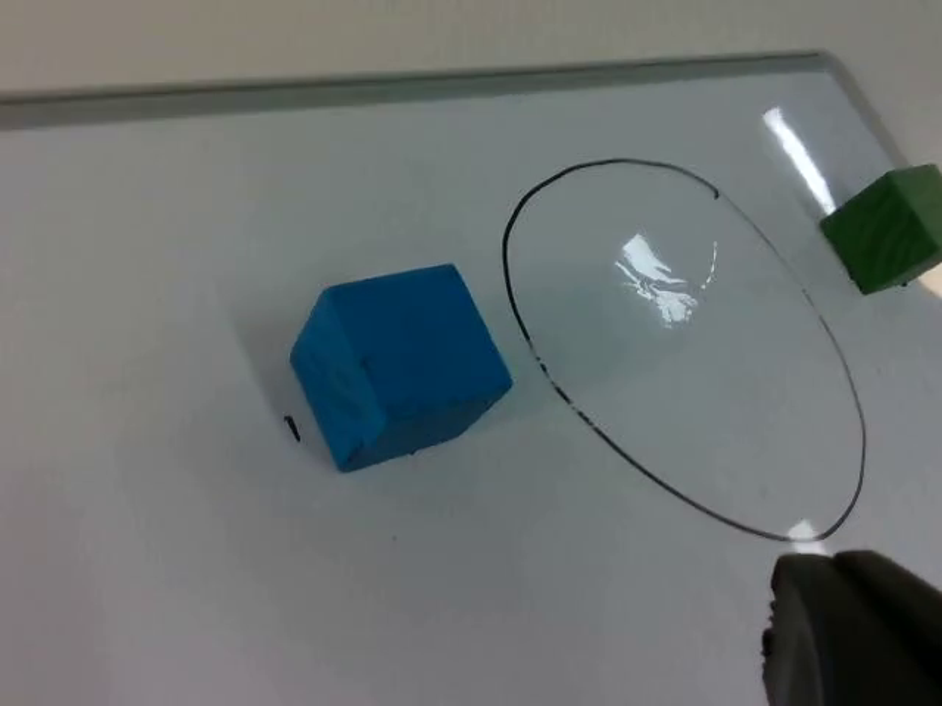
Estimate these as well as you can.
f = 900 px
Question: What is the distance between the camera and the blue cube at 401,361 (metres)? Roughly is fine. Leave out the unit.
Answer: 0.28

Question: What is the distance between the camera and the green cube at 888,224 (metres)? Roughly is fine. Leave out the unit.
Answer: 0.48

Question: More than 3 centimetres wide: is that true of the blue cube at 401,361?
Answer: yep

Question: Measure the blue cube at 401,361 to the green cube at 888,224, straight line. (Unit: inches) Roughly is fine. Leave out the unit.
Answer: 13

